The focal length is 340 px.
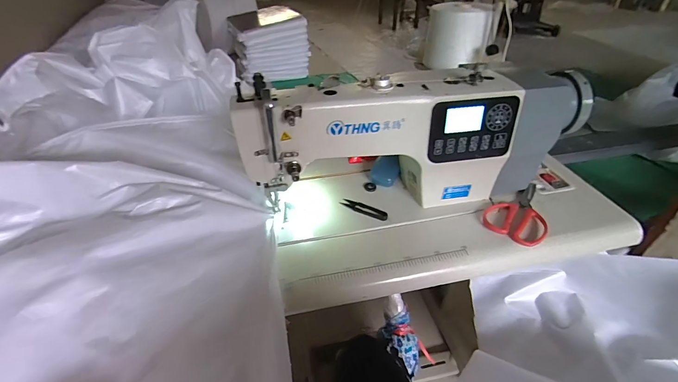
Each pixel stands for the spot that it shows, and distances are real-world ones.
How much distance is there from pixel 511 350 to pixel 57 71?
1414mm

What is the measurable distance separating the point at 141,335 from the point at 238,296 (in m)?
0.123

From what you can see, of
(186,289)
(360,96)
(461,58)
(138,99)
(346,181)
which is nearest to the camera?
(186,289)

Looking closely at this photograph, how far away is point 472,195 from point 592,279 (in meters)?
0.344

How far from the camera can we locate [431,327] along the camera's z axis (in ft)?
4.230

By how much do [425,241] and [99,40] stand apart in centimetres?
132.9

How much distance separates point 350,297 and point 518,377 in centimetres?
38.6

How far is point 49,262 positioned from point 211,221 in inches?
8.06

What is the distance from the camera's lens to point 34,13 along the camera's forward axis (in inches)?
81.04

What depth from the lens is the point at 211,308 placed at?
0.463 metres

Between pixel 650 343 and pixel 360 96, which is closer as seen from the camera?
pixel 360 96

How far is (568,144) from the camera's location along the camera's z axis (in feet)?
4.890

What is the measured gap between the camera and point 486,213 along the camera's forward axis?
645 millimetres

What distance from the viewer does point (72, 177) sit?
54.5cm

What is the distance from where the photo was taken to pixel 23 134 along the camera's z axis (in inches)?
40.35

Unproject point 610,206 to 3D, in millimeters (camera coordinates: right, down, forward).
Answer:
(535, 32, 666)

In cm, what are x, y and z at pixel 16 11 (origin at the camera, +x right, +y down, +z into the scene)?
(-184.8, -102.9, 193.4)

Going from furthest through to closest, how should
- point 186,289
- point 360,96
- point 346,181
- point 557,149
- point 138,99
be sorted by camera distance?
point 557,149 > point 138,99 > point 346,181 > point 360,96 > point 186,289

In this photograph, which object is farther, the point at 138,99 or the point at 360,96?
the point at 138,99

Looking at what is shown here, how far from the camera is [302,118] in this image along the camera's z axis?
0.489 m

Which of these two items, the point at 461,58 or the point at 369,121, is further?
the point at 461,58

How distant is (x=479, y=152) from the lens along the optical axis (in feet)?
1.922

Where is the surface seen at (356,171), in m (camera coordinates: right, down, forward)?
(0.040, -0.043, 0.751)
